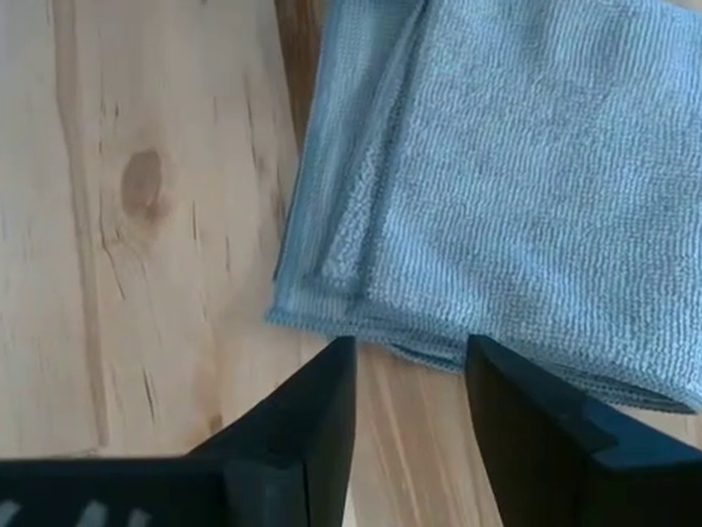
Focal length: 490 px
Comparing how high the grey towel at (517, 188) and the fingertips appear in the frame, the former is higher.
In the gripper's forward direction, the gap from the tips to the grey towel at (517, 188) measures 7.7 cm.
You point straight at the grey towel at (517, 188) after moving 4.2 cm to the right and 2.3 cm up.
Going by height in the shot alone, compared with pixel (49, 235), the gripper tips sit lower.
